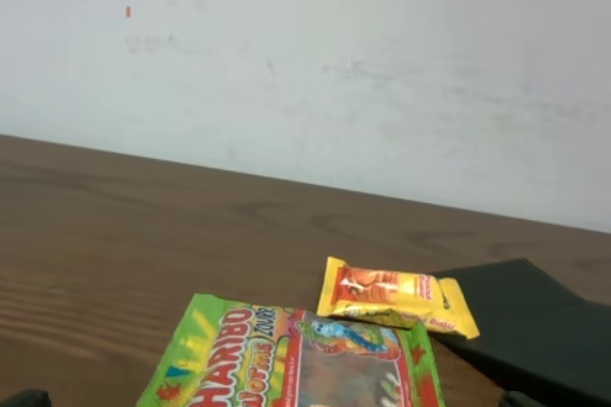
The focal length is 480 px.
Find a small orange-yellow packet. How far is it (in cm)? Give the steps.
Location: (397, 299)
Opposite edges: (322, 285), (466, 307)
Size in pixels = √((466 - 322)² + (307 - 285)²) = 146 px
Real size ≈ 12.1 cm
Distance = focal length · real size / size in pixels = 480 · 12.1 / 146 = 39.8 cm
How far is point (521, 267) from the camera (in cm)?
49.4
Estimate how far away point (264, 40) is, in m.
0.53
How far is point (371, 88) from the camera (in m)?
0.55
